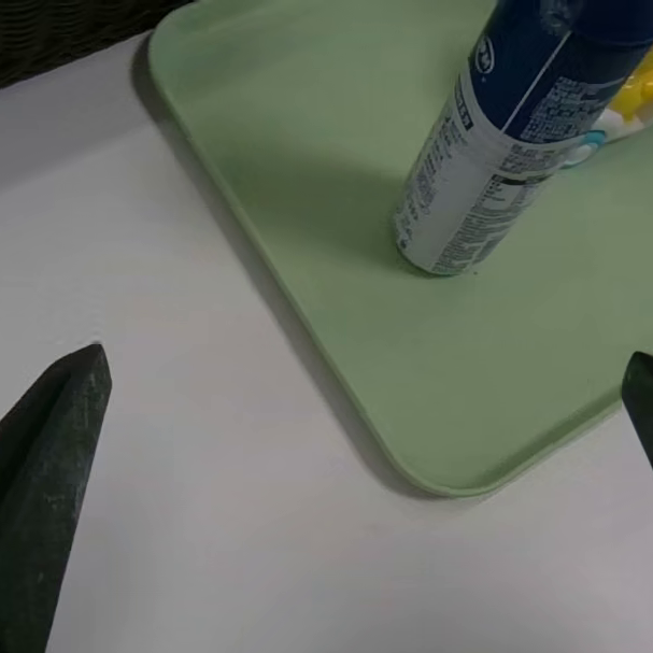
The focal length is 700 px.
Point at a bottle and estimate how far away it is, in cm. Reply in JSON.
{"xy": [557, 52], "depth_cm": 19.5}
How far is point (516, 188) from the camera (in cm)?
25.2
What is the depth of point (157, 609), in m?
0.262
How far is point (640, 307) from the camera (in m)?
0.334
